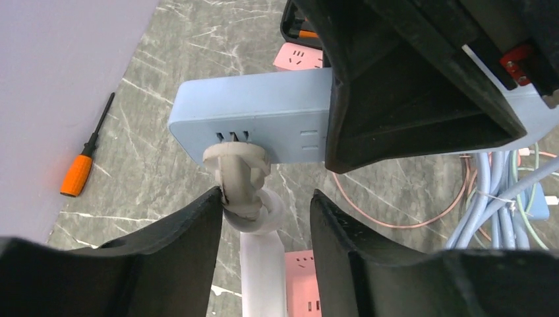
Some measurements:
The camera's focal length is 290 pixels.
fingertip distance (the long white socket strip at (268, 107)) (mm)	49
